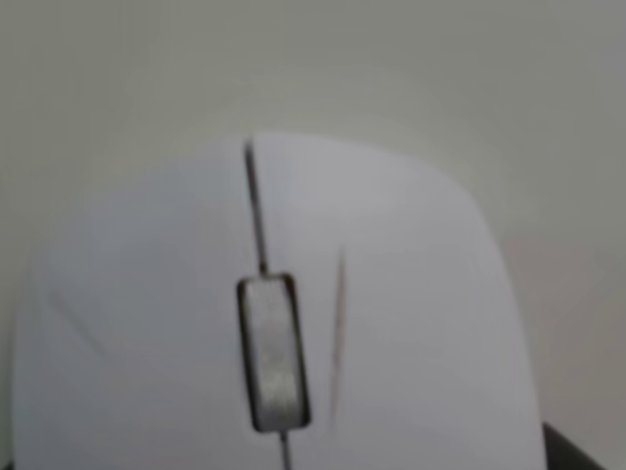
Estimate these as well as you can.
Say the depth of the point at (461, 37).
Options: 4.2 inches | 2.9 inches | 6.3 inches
4.2 inches

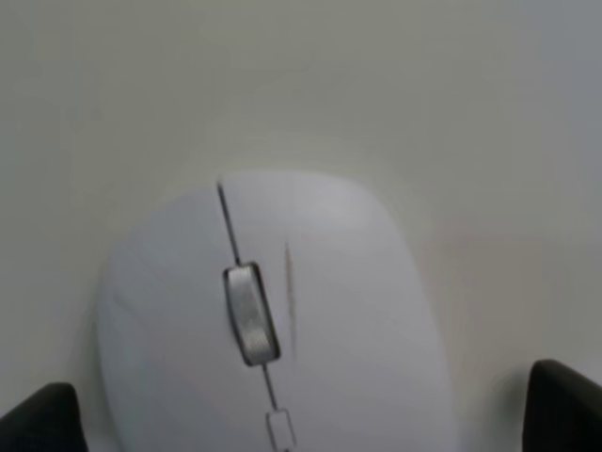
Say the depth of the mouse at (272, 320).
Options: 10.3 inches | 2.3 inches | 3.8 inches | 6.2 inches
3.8 inches

